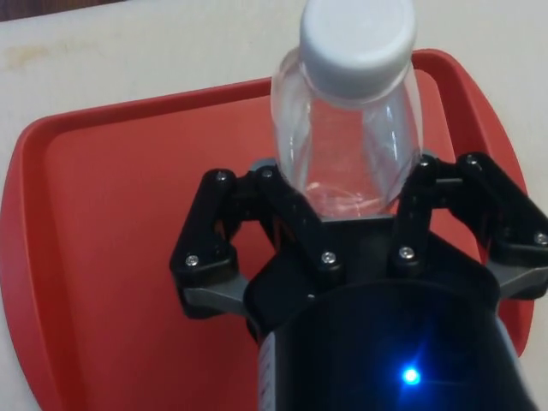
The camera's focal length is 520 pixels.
The depth of the spot at [240, 244] is 40.7 cm.
The direct distance between the spot at [7, 57] and the spot at [16, 173] works out to 10.0 cm.
Going straight from the spot at [199, 45] to the spot at [49, 357] covers 26.2 cm.
The camera sees the spot at [7, 57] at a depth of 41.0 cm.
The range from the camera to the spot at [199, 45] is 42.3 cm.
From the viewpoint of this photo, the spot at [16, 173] is 38.0 cm away.
The spot at [225, 80] has a depth from the camera of 42.1 cm.
